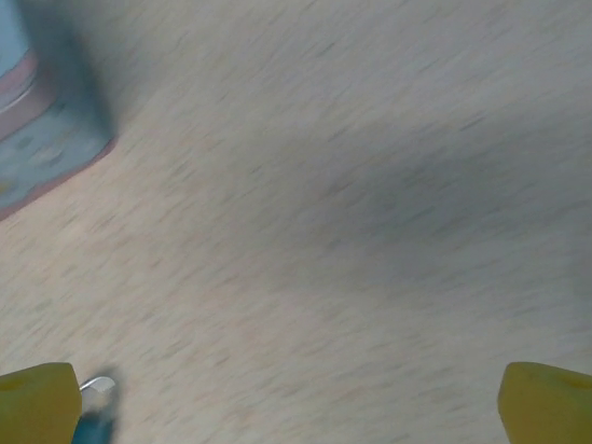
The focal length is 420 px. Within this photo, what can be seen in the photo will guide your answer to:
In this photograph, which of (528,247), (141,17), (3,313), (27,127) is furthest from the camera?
(141,17)

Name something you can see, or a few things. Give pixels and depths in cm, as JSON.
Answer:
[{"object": "padlock", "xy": [90, 440], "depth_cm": 22.3}]

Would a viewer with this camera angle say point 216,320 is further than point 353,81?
No

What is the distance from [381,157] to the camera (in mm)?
243

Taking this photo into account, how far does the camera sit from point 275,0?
0.966ft

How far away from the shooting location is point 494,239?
21.6 centimetres

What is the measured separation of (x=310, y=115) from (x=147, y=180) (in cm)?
11.3

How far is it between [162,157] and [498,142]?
20.3 cm

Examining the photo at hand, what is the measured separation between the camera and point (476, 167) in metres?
0.229

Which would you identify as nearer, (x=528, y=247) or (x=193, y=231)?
(x=528, y=247)

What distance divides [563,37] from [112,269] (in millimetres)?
297

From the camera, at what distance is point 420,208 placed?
0.229 metres

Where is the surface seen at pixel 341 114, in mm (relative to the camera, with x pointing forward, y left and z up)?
(257, -27, 65)

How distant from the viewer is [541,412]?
8.1 centimetres

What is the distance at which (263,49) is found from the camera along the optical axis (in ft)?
0.932

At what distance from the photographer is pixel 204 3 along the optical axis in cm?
30.9

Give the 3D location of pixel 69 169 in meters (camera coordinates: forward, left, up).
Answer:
(0.280, 0.153, 0.035)

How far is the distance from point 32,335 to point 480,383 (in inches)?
10.26
